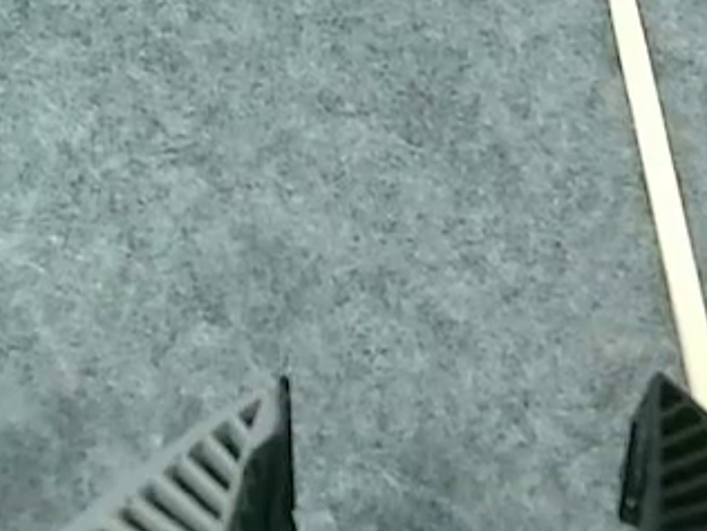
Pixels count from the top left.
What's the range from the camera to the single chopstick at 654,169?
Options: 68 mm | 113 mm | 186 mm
186 mm
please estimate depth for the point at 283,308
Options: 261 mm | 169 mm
169 mm
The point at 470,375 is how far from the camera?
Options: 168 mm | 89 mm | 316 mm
168 mm
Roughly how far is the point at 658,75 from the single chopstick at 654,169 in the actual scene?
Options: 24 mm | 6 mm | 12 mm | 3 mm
24 mm
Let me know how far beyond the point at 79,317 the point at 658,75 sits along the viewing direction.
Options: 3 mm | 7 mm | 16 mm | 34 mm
34 mm
